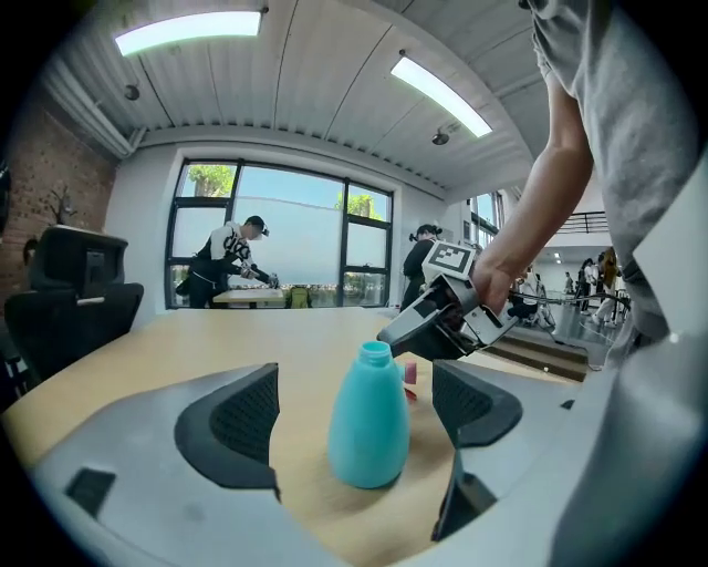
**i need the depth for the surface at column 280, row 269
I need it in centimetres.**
Roughly 225.1 cm

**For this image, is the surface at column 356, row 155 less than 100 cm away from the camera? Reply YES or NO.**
NO

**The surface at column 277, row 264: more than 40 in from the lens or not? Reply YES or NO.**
YES

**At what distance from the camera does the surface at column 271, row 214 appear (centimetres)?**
Roughly 215.2 cm

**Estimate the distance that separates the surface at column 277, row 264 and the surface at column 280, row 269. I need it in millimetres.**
Roughly 92 mm

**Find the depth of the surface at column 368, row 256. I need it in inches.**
Roughly 108.5 in

